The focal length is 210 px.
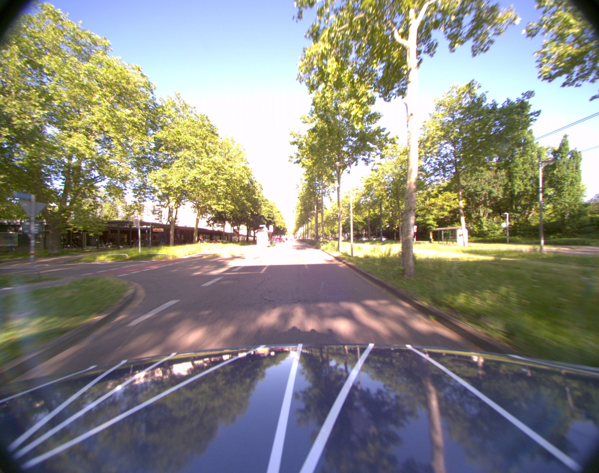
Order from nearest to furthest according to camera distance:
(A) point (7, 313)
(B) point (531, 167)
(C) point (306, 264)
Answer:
(A) point (7, 313)
(C) point (306, 264)
(B) point (531, 167)

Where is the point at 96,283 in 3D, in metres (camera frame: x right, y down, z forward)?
(-7.22, 1.59, 7.45)

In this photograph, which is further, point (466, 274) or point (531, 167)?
point (531, 167)

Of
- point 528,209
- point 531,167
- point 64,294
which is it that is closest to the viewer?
point 64,294

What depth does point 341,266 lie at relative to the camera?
11.2m

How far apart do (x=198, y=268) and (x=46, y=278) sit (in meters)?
6.59

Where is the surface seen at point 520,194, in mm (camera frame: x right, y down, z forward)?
(35940, -7196, 34419)

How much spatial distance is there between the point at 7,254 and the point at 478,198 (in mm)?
63172

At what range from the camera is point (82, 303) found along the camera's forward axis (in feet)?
16.3

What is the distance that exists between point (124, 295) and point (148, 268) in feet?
25.3

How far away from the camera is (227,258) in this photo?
17.5m

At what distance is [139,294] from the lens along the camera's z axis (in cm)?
652

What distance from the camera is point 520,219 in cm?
3389

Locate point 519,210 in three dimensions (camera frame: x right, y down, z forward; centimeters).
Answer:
(3392, -435, 3254)

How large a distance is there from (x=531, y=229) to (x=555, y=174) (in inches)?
361

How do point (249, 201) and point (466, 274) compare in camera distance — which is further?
point (249, 201)

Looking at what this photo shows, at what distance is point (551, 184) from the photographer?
30.0 meters

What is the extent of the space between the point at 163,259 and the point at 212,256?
3.60 m

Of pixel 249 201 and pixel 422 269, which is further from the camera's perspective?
pixel 249 201

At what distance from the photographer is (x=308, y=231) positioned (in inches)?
2708

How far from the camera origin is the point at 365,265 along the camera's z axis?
1024 cm

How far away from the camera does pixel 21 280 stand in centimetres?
811

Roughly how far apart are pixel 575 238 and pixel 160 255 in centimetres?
4614
